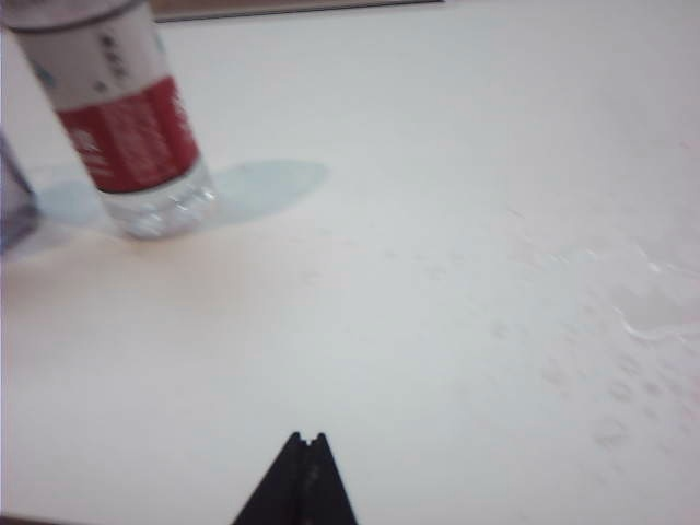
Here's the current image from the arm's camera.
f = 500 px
How far off is pixel x=469, y=67 from whoever took this picture?
~0.425 m

depth of pixel x=499, y=267
~0.250 m

Pixel x=678, y=185 closer than 0.15 m to the lens?
nope

For my depth test, please say which of pixel x=240, y=190 and pixel x=354, y=91 is the farther object.
pixel x=354, y=91

Please report the distance between the lens and pixel x=109, y=16.
~0.224 m

Not the pixel distance, the real one: how far is pixel x=354, y=91 from pixel x=499, y=267?
~0.235 m

the depth at pixel x=7, y=382?
~0.235 m

